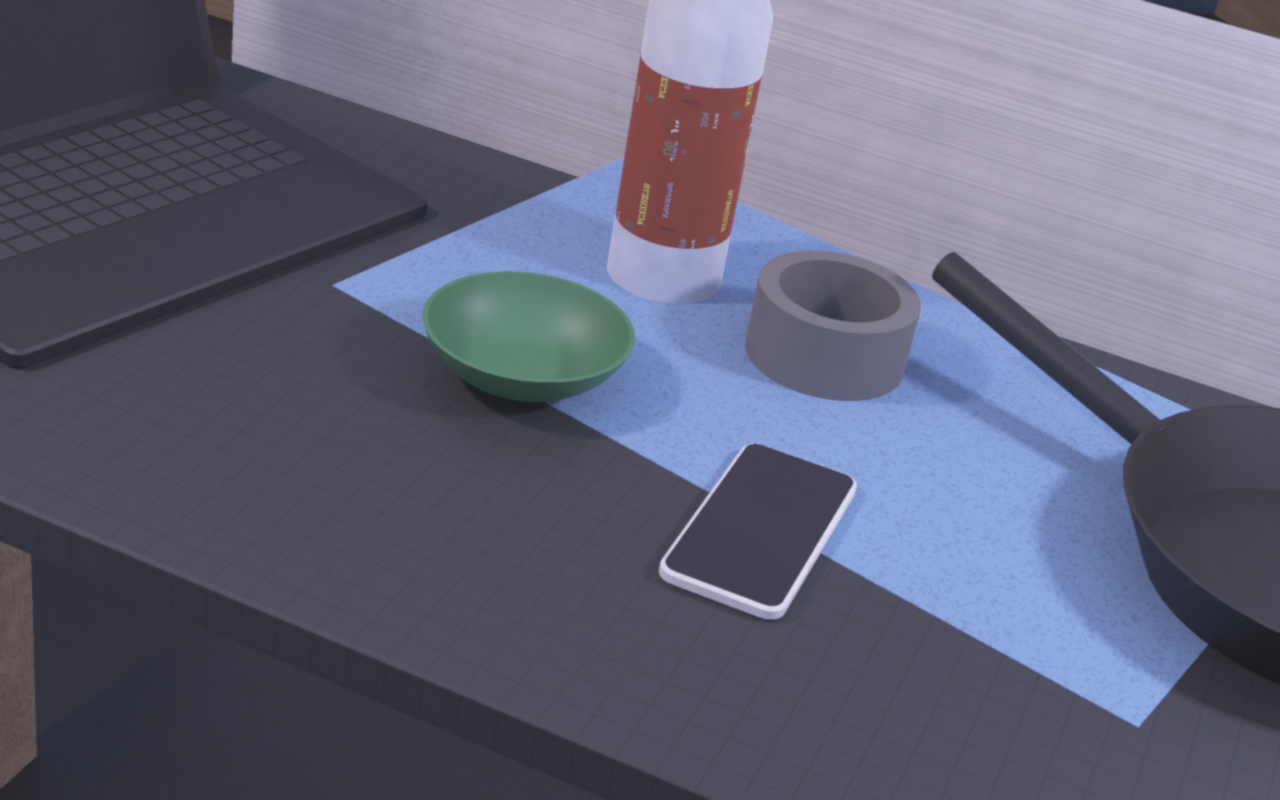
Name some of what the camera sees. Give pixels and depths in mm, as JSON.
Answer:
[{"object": "bowl", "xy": [527, 334], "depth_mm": 1150}, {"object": "phone", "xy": [759, 531], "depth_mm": 1010}]

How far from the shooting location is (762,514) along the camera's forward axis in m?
1.024

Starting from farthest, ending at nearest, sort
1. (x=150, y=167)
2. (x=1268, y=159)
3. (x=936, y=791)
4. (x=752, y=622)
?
(x=1268, y=159) > (x=150, y=167) > (x=752, y=622) > (x=936, y=791)

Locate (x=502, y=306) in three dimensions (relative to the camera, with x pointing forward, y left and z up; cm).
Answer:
(115.2, 8.3, 5.7)

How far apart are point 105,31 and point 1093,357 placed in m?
0.696

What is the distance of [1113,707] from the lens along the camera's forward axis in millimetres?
943

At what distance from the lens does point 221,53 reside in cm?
345.6

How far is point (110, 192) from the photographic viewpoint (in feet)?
3.963

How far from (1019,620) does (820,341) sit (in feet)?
0.731

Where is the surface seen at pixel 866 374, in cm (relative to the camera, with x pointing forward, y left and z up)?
(114.4, -13.6, 1.5)

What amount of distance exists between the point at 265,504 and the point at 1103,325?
885mm

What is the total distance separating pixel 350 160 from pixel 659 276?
24.2 centimetres

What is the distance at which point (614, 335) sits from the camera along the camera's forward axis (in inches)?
44.48

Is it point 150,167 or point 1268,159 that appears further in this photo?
point 1268,159

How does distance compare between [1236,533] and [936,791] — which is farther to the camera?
[1236,533]

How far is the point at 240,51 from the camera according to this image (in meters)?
1.866

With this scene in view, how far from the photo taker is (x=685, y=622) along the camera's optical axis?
95.0cm

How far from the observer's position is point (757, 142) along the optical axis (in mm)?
1685
